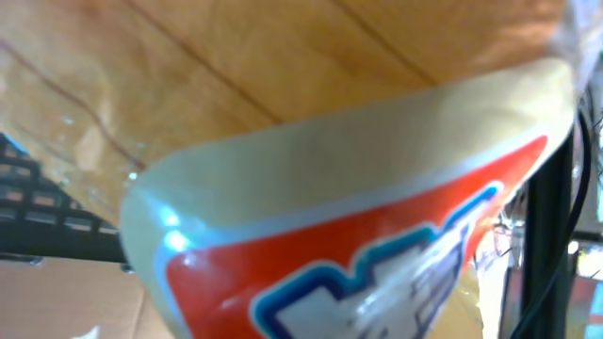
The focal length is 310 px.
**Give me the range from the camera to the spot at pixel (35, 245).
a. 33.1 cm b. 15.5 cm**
a.

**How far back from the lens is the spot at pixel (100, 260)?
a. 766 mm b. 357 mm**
b.

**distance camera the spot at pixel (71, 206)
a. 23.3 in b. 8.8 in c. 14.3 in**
c.

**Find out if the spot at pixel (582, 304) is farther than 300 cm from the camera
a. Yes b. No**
b.

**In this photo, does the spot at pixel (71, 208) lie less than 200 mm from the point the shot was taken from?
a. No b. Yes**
a.

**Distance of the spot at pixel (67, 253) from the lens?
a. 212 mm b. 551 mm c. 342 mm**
c.

